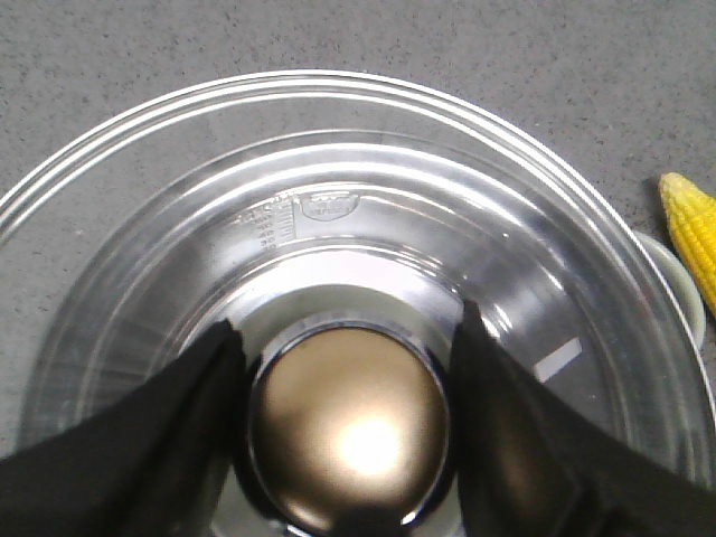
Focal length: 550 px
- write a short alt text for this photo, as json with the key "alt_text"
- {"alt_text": "a gripper around the shiny round knob of a see-through lid, on a speckled grey surface"}
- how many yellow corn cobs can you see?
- just one
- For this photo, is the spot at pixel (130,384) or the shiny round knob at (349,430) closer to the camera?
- the shiny round knob at (349,430)
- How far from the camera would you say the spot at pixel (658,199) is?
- 0.403 m
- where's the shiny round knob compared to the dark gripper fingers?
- between them
